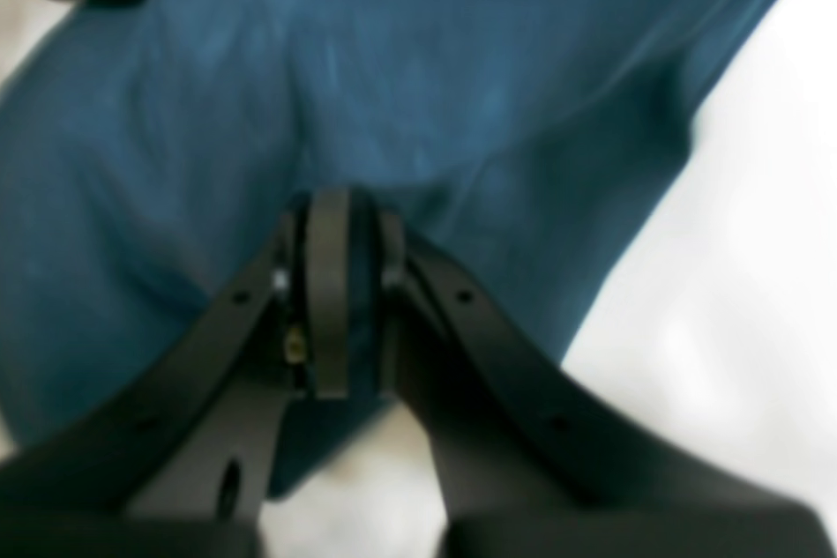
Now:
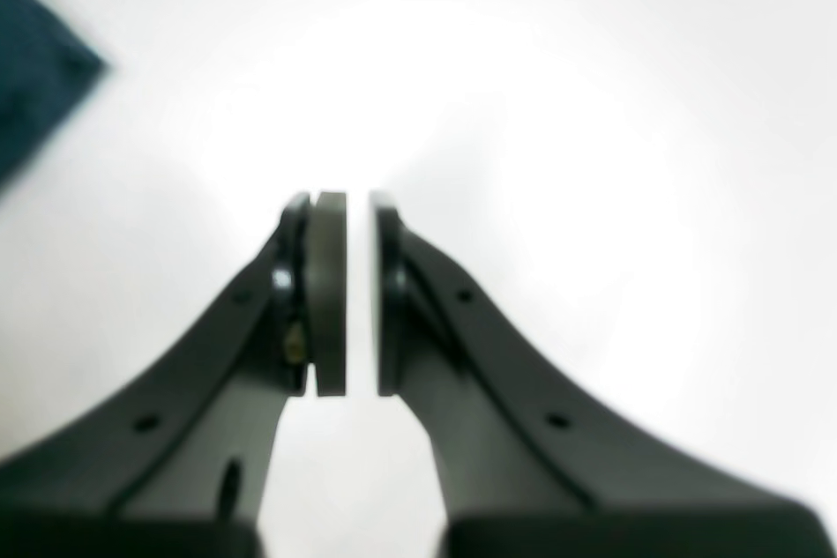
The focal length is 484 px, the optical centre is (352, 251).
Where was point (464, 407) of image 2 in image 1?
on the gripper
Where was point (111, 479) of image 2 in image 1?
on the gripper
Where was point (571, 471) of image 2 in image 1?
on the gripper
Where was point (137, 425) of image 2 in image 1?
on the gripper
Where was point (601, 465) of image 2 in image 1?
on the gripper
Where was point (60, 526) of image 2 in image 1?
on the gripper
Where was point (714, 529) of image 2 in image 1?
on the gripper
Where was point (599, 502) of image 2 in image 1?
on the gripper
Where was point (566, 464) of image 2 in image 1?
on the gripper
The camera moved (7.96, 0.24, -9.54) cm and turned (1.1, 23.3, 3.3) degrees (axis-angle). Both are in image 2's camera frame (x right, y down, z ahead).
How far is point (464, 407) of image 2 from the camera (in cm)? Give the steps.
In image 1: it moves with the camera, so can't triangulate
Depth ≈ 7.3 cm
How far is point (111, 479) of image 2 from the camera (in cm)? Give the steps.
In image 1: it moves with the camera, so can't triangulate
Depth ≈ 5.0 cm
